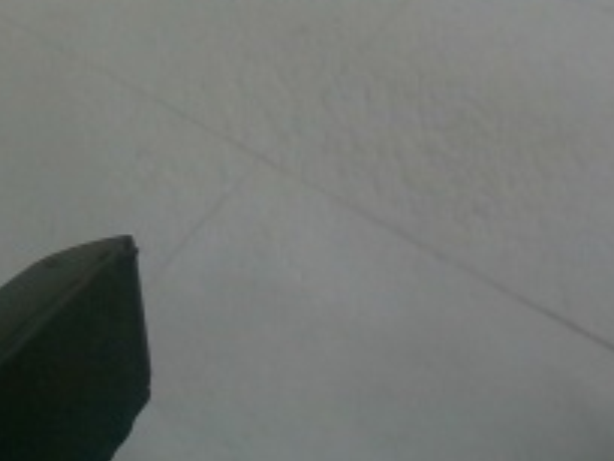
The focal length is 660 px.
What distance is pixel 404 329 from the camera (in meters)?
0.14

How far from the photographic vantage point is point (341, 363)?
5.62 inches

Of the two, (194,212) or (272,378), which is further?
(194,212)

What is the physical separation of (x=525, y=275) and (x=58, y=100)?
0.465ft

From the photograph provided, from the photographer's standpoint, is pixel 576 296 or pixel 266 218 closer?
pixel 576 296

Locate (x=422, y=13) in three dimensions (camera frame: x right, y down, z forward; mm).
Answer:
(35, -65, 191)

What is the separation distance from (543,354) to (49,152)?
141 millimetres

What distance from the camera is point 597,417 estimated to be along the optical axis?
125 mm

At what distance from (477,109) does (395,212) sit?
38mm

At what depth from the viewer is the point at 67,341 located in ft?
0.24

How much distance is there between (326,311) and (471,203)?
4.3cm

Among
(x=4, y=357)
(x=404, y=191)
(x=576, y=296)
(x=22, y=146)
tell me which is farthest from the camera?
(x=22, y=146)

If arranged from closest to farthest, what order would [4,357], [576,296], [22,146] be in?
[4,357] < [576,296] < [22,146]

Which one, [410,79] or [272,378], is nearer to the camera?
[272,378]

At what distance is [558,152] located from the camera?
0.16 metres

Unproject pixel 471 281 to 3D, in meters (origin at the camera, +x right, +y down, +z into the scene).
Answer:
(0.037, 0.012, 0.145)

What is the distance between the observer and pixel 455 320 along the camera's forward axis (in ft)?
0.46

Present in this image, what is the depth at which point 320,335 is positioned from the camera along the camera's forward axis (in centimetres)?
14.7

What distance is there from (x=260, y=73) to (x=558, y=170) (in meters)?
0.09

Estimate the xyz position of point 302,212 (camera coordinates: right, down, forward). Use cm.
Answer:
(0.0, -0.5, 16.4)

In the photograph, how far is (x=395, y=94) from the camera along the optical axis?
0.582ft

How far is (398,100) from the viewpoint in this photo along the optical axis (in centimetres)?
17.6

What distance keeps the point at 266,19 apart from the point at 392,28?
4.0cm
